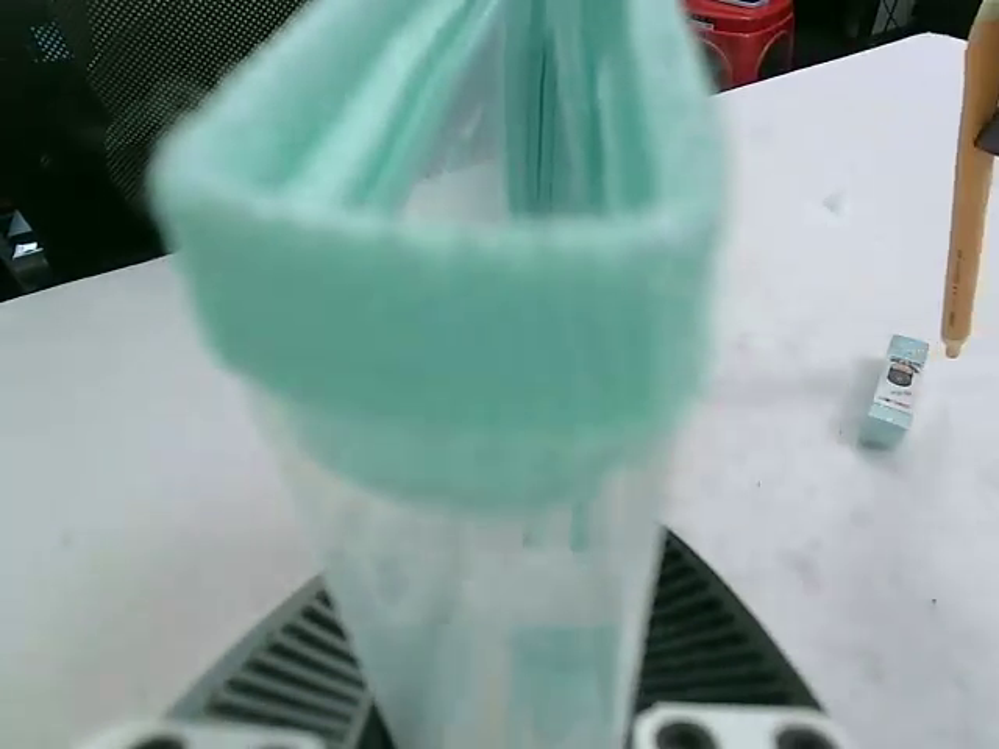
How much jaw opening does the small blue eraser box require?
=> 1.5 cm
